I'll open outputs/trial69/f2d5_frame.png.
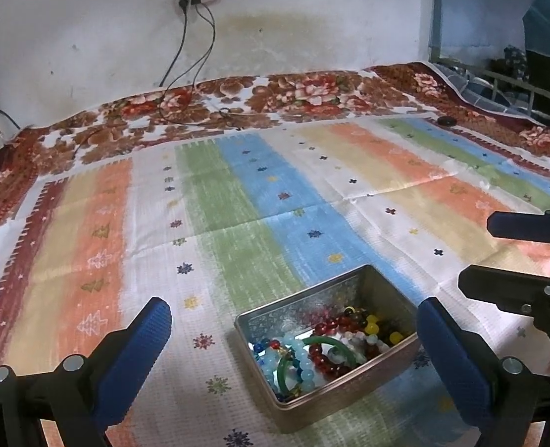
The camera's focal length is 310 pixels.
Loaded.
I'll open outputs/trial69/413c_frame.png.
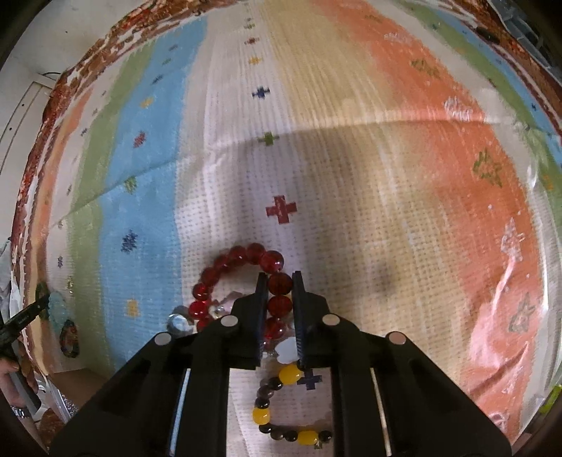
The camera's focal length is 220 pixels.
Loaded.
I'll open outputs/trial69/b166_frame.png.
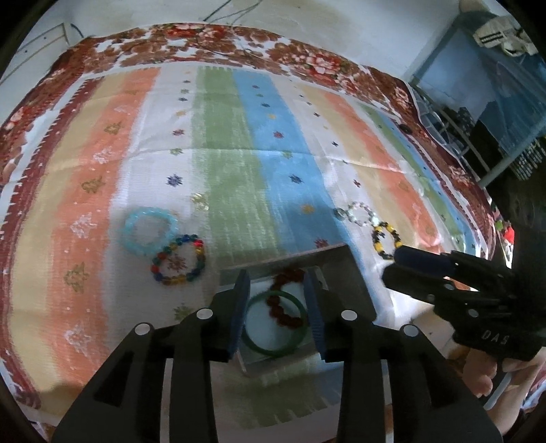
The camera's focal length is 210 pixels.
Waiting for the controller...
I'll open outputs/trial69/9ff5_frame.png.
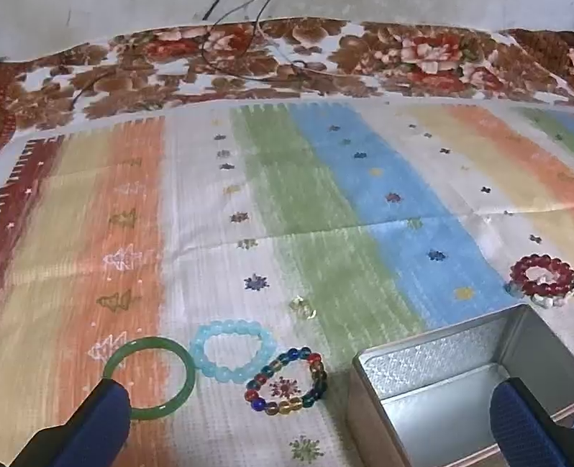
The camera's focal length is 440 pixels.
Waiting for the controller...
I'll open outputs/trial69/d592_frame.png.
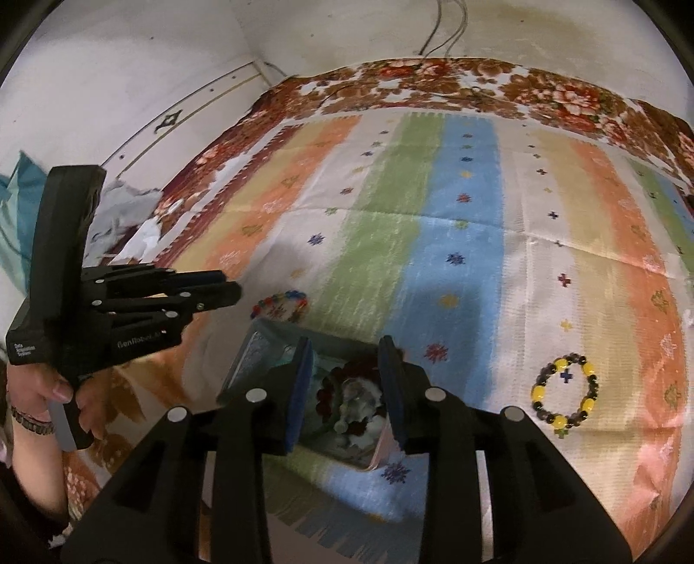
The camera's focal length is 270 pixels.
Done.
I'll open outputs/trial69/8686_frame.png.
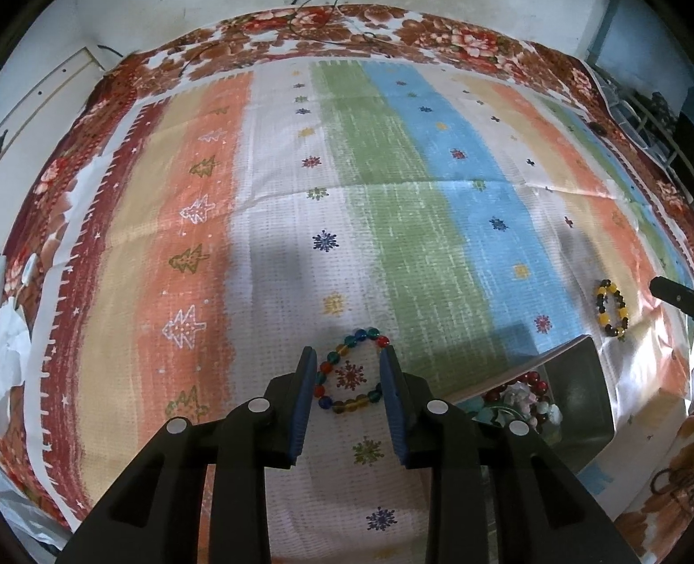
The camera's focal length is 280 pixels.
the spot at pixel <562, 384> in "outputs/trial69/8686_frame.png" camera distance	17.4 cm.
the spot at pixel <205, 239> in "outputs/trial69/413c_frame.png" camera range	15.1 cm.
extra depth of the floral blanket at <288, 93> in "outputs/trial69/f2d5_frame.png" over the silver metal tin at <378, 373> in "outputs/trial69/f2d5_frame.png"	85.2 cm.
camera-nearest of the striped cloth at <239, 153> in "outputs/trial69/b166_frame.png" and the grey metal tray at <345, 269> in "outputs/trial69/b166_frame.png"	The grey metal tray.
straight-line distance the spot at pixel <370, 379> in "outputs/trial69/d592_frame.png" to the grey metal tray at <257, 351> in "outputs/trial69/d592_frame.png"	11.3 cm.
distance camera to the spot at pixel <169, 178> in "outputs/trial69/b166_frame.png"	26.9 cm.
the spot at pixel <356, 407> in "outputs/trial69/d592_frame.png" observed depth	23.1 cm.
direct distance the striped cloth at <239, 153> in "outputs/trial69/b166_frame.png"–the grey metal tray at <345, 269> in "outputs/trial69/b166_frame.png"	24.8 cm.
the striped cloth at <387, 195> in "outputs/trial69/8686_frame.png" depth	28.1 cm.
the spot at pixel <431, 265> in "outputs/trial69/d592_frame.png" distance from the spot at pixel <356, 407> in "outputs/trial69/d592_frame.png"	18.2 cm.
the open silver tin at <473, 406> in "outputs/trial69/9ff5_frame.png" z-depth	30.0 cm.
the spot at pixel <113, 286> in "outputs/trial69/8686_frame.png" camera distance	21.7 cm.
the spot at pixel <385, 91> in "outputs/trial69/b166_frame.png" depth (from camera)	92.3 cm.
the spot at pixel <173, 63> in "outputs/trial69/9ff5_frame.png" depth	101.2 cm.
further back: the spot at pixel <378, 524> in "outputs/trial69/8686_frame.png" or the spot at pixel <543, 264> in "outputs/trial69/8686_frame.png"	The spot at pixel <543, 264> in "outputs/trial69/8686_frame.png".
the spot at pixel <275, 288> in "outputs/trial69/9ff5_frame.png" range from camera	41.7 cm.
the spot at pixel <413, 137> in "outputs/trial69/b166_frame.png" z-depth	80.8 cm.
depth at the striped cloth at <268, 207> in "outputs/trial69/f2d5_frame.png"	51.6 cm.
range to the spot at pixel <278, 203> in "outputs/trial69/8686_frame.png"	26.8 cm.
